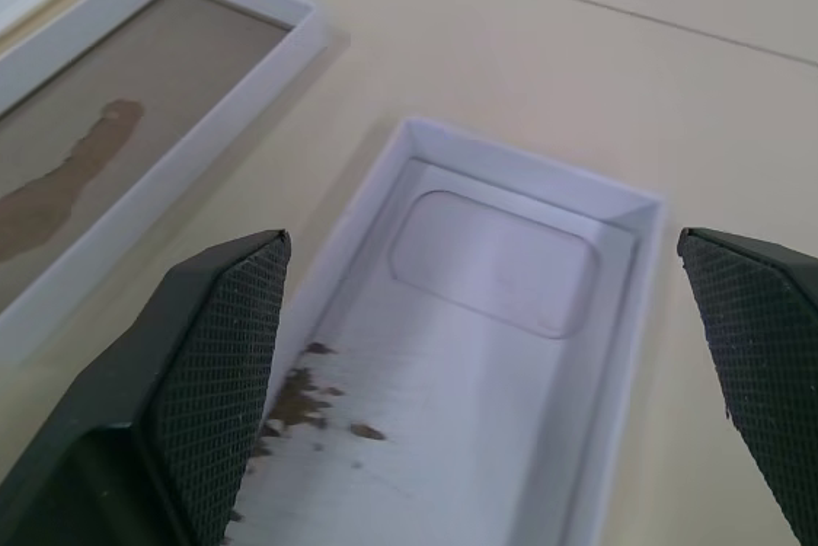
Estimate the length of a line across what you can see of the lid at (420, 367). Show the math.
Physical size ≈ 9.7 cm
Opposite edges: (290, 330), (619, 425)
Size in pixels = √((619 − 290)² + (425 − 330)²) = 342 px
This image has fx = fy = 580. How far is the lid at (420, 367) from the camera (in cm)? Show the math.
Distance = focal length × physical size ÷ size in pixels = 580 × 9.7 ÷ 342 = 16.5 cm
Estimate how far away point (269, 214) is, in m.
0.199
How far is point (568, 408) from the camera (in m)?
0.170
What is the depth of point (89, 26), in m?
0.254
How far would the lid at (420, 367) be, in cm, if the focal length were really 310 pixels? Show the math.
Distance = focal length × physical size ÷ size in pixels = 310 × 9.7 ÷ 342 = 8.8 cm
